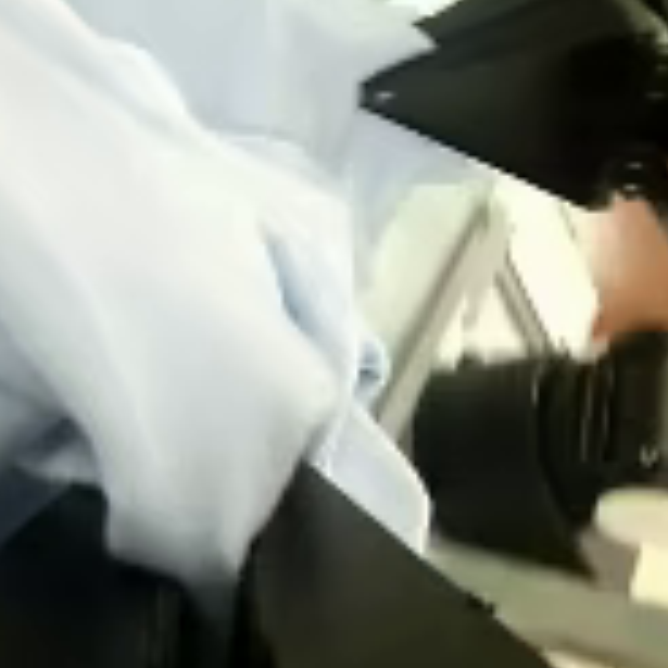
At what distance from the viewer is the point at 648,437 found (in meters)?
0.624

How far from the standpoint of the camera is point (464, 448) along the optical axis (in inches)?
26.37

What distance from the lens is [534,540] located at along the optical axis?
659 millimetres

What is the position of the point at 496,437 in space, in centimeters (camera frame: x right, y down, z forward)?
(8.0, 5.1, 66.0)

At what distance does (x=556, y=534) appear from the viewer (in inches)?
25.62

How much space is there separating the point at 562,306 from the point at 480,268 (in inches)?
4.23

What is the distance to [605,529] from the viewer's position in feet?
2.126

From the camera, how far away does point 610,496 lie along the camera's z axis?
2.077ft

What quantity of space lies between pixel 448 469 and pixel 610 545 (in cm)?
8.8

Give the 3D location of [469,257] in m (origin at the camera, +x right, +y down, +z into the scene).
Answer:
(0.079, -0.045, 0.775)

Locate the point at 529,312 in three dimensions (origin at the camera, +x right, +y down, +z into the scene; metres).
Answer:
(0.122, -0.014, 0.829)

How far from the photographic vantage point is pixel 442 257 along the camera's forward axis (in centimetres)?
75.6

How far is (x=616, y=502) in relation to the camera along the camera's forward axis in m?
0.632

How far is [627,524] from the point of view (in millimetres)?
636
